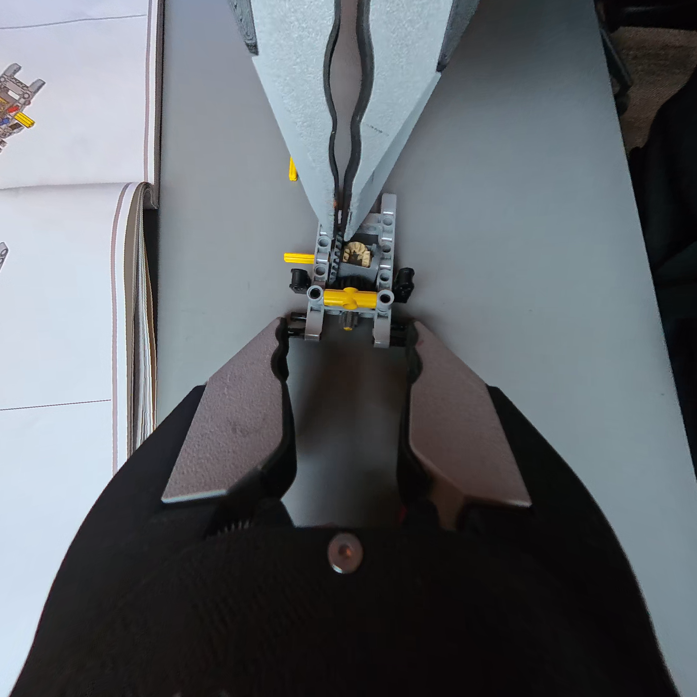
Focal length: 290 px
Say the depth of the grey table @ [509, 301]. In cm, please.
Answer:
15.7
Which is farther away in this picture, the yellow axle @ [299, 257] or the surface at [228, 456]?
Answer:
yellow axle @ [299, 257]
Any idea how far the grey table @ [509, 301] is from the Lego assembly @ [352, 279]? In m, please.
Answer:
0.086
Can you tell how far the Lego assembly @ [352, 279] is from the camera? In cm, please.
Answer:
14.1
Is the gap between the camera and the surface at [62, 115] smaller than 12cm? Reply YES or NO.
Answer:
NO
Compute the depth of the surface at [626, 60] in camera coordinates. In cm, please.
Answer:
103.0
